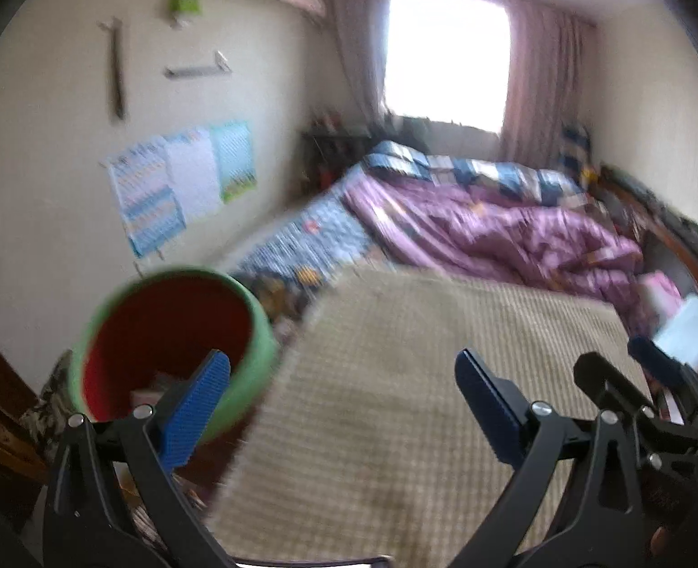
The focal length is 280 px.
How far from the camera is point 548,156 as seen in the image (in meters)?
1.994

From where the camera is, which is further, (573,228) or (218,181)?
(218,181)

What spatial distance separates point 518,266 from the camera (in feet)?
3.004

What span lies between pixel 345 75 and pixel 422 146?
3.634 feet

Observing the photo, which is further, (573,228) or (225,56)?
(225,56)

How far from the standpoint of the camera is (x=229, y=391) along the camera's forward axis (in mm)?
194

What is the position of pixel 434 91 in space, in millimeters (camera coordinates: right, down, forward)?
(861, -1877, 2167)

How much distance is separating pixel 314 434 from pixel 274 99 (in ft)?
8.104

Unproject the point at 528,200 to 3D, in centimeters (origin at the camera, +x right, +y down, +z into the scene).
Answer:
(105.4, -47.7, 133.3)

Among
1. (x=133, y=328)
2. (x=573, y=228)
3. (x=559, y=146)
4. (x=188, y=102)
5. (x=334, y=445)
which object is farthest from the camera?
(x=559, y=146)

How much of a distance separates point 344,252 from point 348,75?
7.467 feet

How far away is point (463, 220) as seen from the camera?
1238 mm

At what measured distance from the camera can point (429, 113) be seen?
232.3 cm

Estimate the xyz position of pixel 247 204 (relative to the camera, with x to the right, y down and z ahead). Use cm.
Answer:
(-80.8, -63.0, 204.3)

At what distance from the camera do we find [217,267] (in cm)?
183.0

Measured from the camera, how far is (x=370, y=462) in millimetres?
208

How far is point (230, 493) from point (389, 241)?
1.069 m

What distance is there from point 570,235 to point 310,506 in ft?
4.391

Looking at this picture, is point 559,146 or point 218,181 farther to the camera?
point 559,146

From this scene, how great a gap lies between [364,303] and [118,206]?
54.83 inches

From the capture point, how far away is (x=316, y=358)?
11.77 inches

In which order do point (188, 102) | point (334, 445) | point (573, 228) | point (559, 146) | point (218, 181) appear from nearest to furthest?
point (334, 445)
point (573, 228)
point (188, 102)
point (218, 181)
point (559, 146)

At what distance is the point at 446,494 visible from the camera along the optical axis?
17.8 cm
